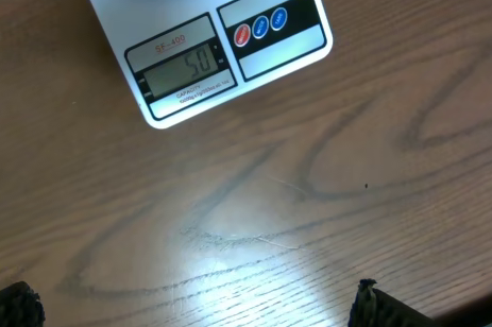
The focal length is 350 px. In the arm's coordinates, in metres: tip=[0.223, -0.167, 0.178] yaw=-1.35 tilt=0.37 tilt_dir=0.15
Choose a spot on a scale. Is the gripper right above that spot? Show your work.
Scale: at (283, 42)
Where the gripper would land: (191, 207)
Error right in the image ≈ 0.066 m
Error up in the image ≈ 0.126 m
Image right, in the arm's axes = (cos(yaw), sin(yaw)) = (cos(-1.35), sin(-1.35)) = (0.219, -0.976)
Image up, in the arm's axes = (-sin(yaw), cos(yaw)) = (0.976, 0.219)
Move = error right × image right + error up × image up = 0.066 × (0.219, -0.976) + 0.126 × (0.976, 0.219) = (0.137, -0.037) m
Goal = tip + move = (0.223, -0.167) + (0.137, -0.037) = (0.360, -0.204) m
Distance to move = √(0.137² + (-0.037)²) = 0.142 m
Lined up (within 0.02 m)? 0.142 ≥ 0.02, so no
